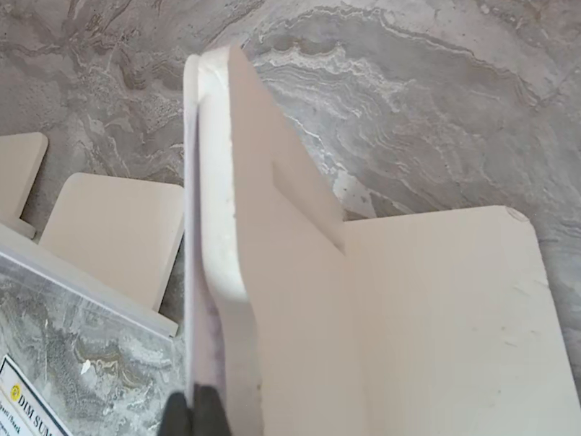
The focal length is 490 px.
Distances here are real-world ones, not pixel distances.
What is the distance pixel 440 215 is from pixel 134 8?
332 mm

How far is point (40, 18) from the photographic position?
1.661 ft

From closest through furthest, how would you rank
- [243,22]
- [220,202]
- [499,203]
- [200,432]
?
[200,432] → [220,202] → [499,203] → [243,22]

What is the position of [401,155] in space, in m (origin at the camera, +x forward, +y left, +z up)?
(0.315, -0.066, 0.038)

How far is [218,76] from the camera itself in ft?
0.402

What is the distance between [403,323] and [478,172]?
9.0cm

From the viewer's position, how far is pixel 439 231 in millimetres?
296

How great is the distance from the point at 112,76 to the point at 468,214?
329 mm

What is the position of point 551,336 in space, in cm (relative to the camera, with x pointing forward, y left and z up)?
(27.2, -12.1, -5.0)

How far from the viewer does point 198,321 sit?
0.101m

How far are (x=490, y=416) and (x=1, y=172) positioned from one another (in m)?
0.487

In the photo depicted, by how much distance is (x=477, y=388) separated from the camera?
0.909ft

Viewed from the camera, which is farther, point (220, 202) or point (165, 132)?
point (165, 132)

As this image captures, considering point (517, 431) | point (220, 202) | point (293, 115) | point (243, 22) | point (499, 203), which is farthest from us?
point (243, 22)

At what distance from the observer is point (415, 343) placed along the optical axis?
0.289 metres

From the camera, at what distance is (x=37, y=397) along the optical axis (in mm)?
420

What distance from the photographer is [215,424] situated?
84 millimetres

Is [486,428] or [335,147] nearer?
[486,428]

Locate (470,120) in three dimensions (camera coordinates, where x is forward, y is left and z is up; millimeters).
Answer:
(301, -101, 55)

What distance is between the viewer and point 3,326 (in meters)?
0.455

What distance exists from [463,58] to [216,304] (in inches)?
10.12

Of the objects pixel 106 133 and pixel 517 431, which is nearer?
pixel 517 431

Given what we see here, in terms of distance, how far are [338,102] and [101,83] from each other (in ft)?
0.810
